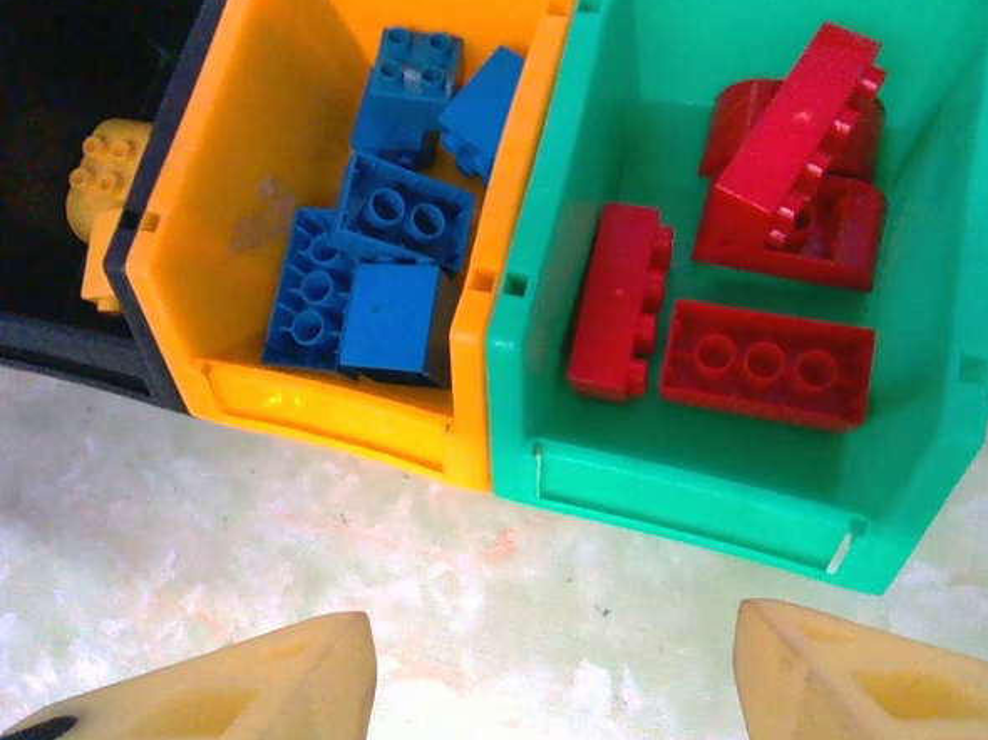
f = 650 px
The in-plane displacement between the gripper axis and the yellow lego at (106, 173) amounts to 0.193 m left and 0.036 m up.
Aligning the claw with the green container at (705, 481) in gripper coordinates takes 0.046 m right and 0.033 m down.
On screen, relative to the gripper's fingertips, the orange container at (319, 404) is higher.
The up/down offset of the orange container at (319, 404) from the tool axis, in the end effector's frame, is 0.027 m down.
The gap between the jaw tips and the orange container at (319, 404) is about 0.150 m.
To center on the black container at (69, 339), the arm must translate left.
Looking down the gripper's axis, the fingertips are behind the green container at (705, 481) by 0.090 m.
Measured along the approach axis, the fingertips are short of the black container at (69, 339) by 0.161 m.
